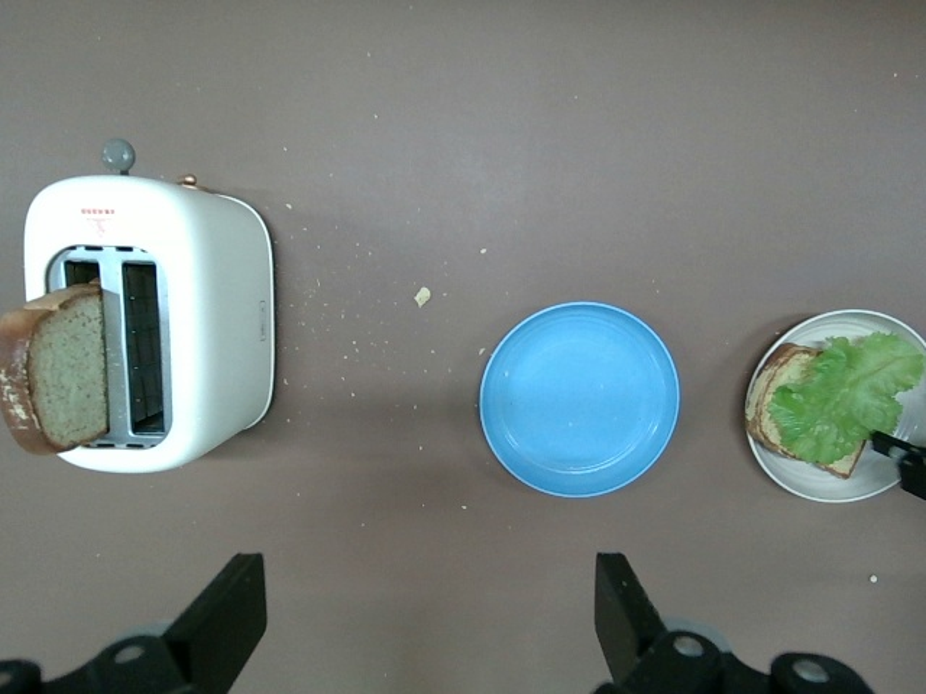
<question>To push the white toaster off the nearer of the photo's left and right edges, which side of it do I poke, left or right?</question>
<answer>right</answer>
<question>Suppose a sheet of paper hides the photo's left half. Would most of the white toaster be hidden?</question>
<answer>yes</answer>
